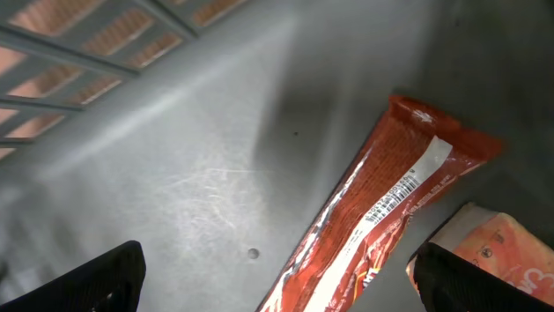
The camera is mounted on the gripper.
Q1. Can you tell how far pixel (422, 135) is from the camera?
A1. Approximately 13.9 cm

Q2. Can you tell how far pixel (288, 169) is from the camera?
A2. Approximately 15.3 cm

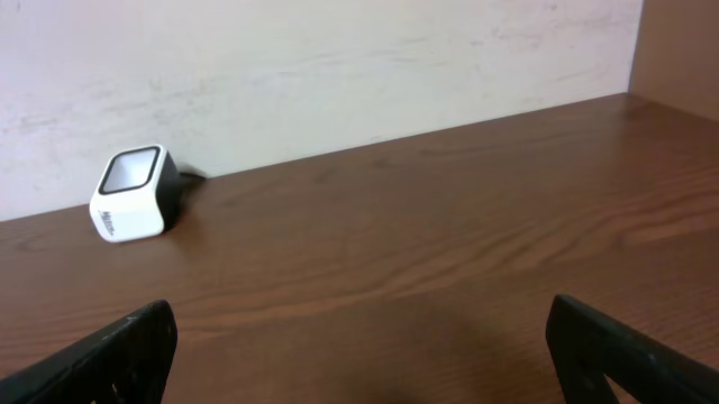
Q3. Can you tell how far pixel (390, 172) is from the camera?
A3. Approximately 52.3 cm

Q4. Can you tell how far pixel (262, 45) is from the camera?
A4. Approximately 51.4 cm

